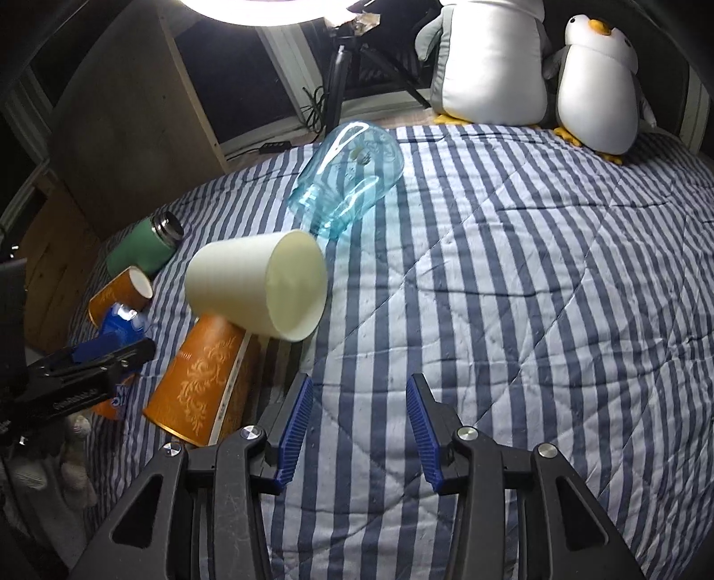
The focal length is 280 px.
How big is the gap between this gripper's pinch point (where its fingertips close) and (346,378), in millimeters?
56

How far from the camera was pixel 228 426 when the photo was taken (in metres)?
0.152

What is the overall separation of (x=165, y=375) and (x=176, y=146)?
420 millimetres

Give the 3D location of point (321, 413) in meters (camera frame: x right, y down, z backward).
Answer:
(-0.025, 0.071, -0.175)

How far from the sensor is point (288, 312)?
0.567 feet

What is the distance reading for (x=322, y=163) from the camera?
0.687 ft

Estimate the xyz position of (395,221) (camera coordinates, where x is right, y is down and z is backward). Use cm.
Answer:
(3.3, -7.8, -23.5)

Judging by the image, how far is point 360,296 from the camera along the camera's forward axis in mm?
210

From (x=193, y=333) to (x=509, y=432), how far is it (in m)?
0.219

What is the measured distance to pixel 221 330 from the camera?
172 mm

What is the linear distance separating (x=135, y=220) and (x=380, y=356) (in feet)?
2.158

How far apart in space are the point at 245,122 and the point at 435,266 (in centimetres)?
51.5

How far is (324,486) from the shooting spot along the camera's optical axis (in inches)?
5.94

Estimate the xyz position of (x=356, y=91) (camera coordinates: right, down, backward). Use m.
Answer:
(-0.003, -0.379, -0.370)

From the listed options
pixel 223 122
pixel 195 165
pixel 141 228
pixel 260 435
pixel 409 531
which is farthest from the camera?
pixel 223 122

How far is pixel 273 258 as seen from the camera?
15.5cm

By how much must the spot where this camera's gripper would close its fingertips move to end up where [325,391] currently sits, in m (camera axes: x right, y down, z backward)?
(-0.023, 0.020, -0.053)

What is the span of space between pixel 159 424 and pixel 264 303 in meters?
0.101

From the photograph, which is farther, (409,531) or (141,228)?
(141,228)

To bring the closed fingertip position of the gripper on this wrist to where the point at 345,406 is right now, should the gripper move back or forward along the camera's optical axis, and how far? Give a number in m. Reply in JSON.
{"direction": "forward", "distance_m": 0.045}

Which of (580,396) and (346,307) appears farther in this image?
(346,307)

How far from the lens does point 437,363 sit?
17.0 cm

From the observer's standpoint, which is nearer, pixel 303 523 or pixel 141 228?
pixel 303 523

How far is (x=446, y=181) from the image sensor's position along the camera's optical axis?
9.64 inches

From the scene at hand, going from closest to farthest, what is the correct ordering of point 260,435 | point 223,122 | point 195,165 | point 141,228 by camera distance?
point 260,435 < point 141,228 < point 195,165 < point 223,122

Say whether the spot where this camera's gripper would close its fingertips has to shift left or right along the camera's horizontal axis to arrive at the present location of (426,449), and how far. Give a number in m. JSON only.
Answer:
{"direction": "right", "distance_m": 0.021}

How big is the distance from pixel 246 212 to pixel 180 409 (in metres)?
0.259
